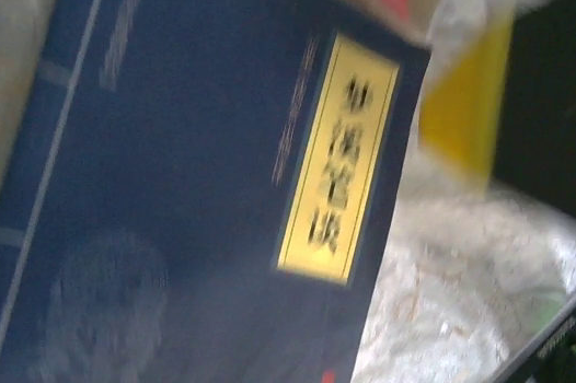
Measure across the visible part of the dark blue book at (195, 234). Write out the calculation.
Physical size ≈ 13.1 cm
Edges: (2, 190), (376, 275)
Apparent size = sqrt((376 - 2)^2 + (275 - 190)^2) = 384 px
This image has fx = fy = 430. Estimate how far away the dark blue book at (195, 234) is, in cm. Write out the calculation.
Depth = focal length * physical size / apparent size = 430 * 13.1 / 384 = 14.7 cm
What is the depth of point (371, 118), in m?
0.176
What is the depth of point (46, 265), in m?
0.129
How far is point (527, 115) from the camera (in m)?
0.080
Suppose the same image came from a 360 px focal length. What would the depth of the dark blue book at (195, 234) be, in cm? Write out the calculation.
Depth = focal length * physical size / apparent size = 360 * 13.1 / 384 = 12.3 cm
